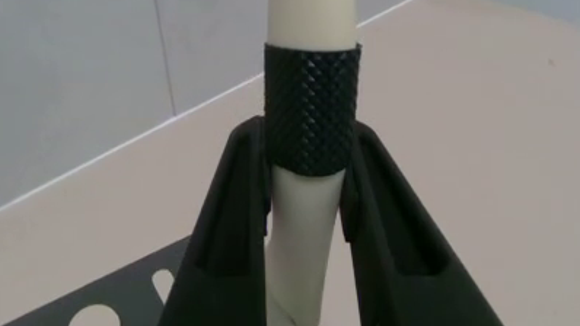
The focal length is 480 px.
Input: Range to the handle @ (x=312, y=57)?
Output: 10.0 cm
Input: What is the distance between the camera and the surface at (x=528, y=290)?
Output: 43.2 cm
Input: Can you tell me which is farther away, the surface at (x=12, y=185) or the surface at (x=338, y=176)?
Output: The surface at (x=12, y=185)
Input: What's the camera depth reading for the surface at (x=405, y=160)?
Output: 51.7 cm
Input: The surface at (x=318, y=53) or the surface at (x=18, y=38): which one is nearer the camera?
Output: The surface at (x=318, y=53)
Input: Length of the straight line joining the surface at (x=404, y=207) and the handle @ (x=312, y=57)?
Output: 3.6 cm
